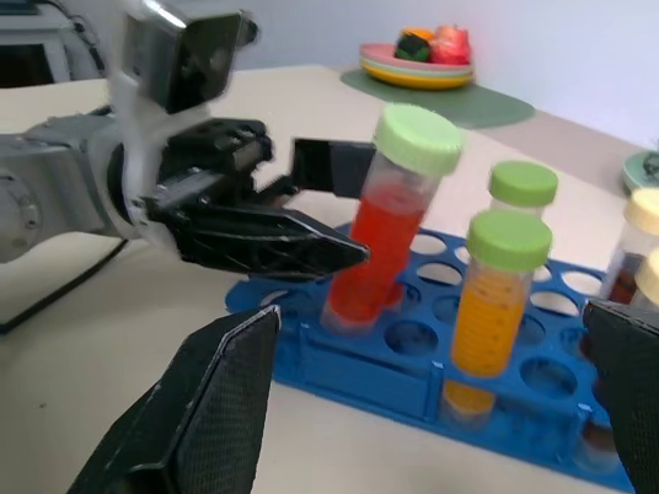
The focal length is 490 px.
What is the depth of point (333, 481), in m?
0.23
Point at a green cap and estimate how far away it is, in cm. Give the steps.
Location: (419, 140)
Endpoints: (377, 124), (460, 156)
Apparent size = sqrt((460 - 377)^2 + (156 - 124)^2) = 89 px
Physical size ≈ 3.4 cm
Depth = focal length * physical size / apparent size = 490 * 3.4 / 89 = 18.7 cm
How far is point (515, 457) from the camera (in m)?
0.24
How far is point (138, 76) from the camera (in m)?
0.18
